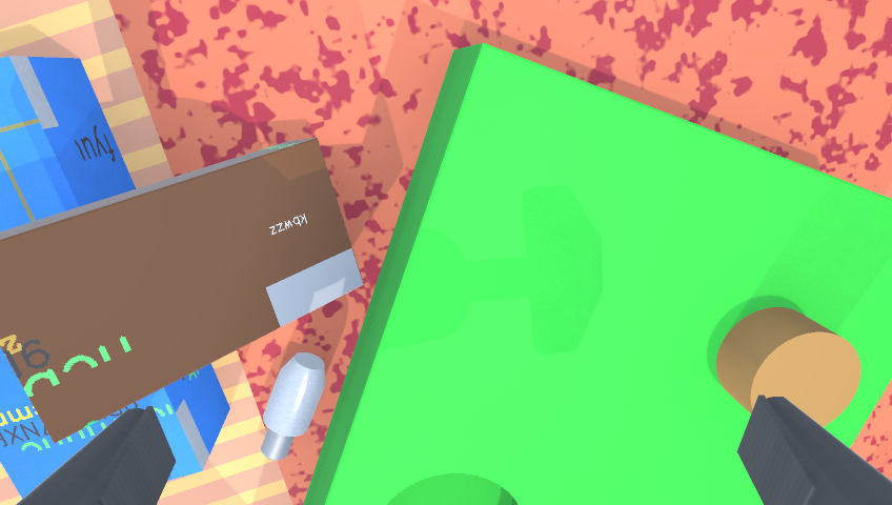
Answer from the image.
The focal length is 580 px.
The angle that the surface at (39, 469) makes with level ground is 0 deg.
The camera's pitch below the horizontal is 72 deg.
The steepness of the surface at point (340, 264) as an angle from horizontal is 35 deg.
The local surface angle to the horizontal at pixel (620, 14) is 0 deg.
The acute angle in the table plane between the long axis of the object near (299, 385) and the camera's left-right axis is 67 deg.
